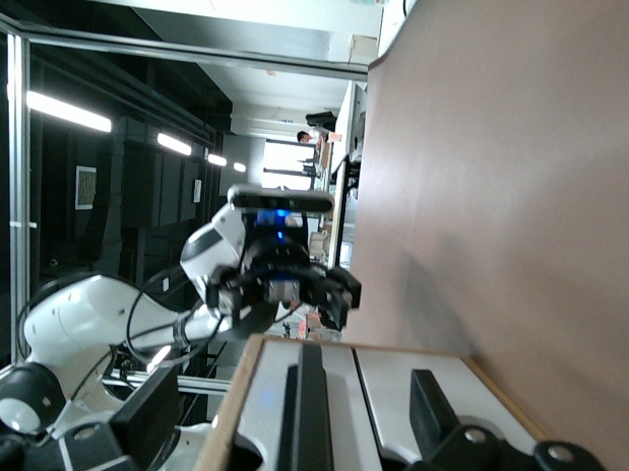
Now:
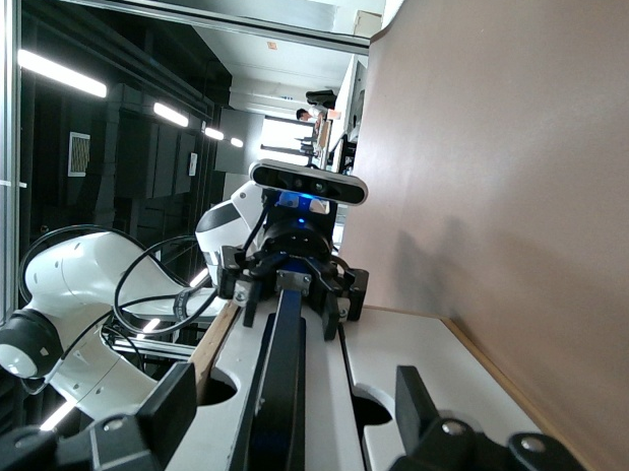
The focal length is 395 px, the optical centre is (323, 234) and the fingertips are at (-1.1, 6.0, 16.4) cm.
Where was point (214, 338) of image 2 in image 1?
[236, 400]
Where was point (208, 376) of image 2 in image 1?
[232, 443]
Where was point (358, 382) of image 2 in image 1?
[385, 443]
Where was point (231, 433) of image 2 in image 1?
out of view
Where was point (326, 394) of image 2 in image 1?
[353, 451]
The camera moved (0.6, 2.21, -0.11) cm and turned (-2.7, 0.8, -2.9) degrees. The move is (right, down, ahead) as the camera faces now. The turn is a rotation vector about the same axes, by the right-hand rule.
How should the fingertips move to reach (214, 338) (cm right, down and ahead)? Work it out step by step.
Same point in image 1: (236, 400)
Lens distortion: small
With the camera's turn undone = (236, 400) rotated by (2.7, -0.8, 2.9) degrees = (224, 374)
Disparity in y = 374 − 338 = 36 px
Pixels from centre = 374 − 234 = 140 px
Depth = (focal length × move down − pixels from centre × move ahead) / disparity = (395 × 2.21 − 140 × (-0.11)) / 36 = (872.95 − (-15.4)) / 36 = 888.35 / 36 = 24.7 cm
Right of the camera = (x − centre x) × depth / focal length = (214 − 323) × 24.7 / 395 = -6.8 cm
Down from the camera = (y − centre y) × depth / focal length = (338 − 234) × 24.7 / 395 = 6.5 cm
From the fingertips = (right, down, depth) − fingertips = (-6.8, 6.5, 24.7) − (-1.1, 6.0, 16.4) = (-5.7, 0.5, 8.3) cm
If I closed now, would that point be between the fingertips? no
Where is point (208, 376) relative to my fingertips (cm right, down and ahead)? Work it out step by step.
Same point in image 1: (232, 443)
Lens distortion: small
With the camera's turn undone = (232, 443) rotated by (2.7, -0.8, 2.9) degrees = (219, 416)
Disparity in y = 416 − 376 = 40 px
Pixels from centre = 416 − 234 = 182 px
Depth = (focal length × move down − pixels from centre × move ahead) / disparity = (395 × 2.21 − 182 × (-0.11)) / 40 = (872.95 − (-20.02)) / 40 = 892.97 / 40 = 22.3 cm
Right of the camera = (x − centre x) × depth / focal length = (208 − 323) × 22.3 / 395 = -6.5 cm
Down from the camera = (y − centre y) × depth / focal length = (376 − 234) × 22.3 / 395 = 8.0 cm
From the fingertips = (right, down, depth) − fingertips = (-6.5, 8.0, 22.3) − (-1.1, 6.0, 16.4) = (-5.4, 2.0, 5.9) cm
If I closed now, would that point be between the fingertips? no
